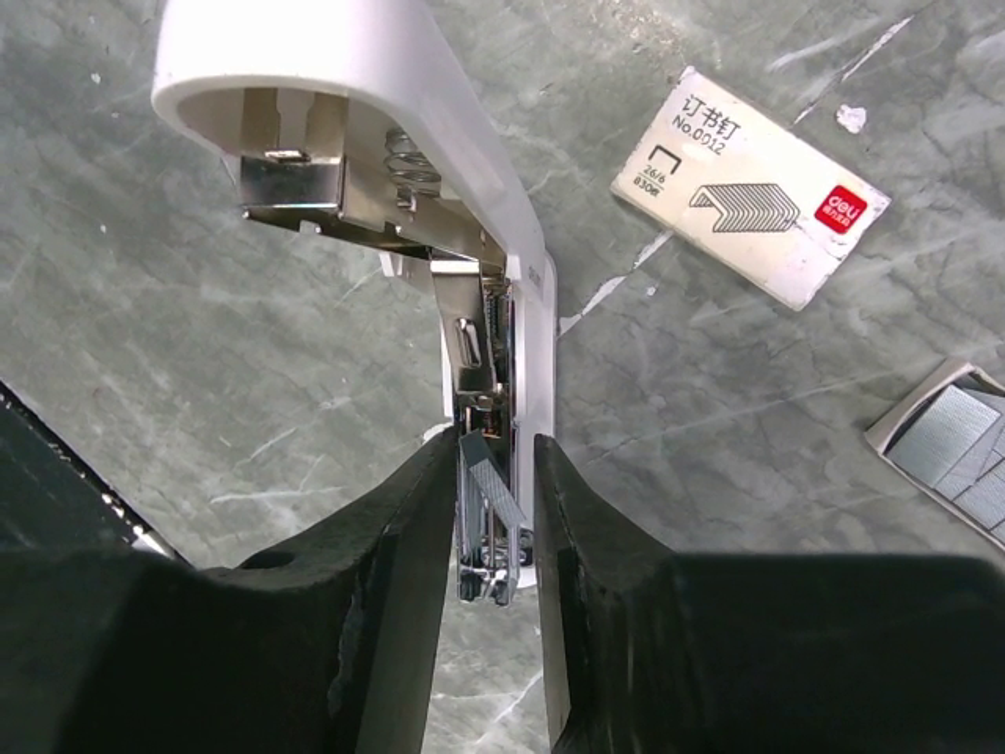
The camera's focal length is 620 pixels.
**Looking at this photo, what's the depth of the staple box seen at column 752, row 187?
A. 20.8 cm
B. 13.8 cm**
B. 13.8 cm

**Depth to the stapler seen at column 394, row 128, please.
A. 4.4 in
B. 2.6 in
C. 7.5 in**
B. 2.6 in

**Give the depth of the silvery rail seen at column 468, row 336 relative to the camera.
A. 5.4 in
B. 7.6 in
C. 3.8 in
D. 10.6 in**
A. 5.4 in

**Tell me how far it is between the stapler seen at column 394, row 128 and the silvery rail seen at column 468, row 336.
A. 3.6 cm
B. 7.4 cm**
B. 7.4 cm

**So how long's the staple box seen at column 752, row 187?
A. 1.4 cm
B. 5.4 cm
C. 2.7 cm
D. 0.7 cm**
B. 5.4 cm

